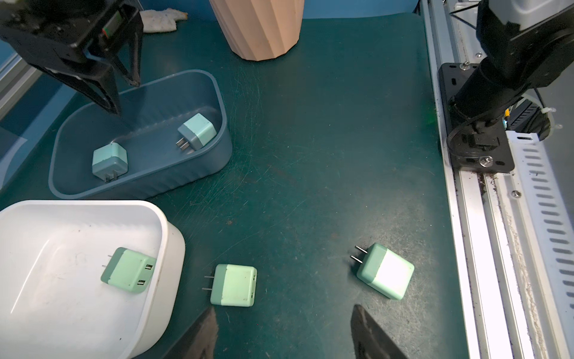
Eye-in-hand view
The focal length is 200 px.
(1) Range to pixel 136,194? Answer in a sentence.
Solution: I'd estimate 10.9 inches.
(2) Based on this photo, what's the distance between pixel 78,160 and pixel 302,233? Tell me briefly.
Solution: About 13.3 inches.
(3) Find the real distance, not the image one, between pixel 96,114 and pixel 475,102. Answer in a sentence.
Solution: I get 21.4 inches.
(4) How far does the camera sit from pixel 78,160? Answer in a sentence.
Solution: It's 11.4 inches away.
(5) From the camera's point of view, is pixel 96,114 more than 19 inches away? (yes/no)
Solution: No
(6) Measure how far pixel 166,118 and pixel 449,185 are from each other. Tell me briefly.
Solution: About 17.9 inches.
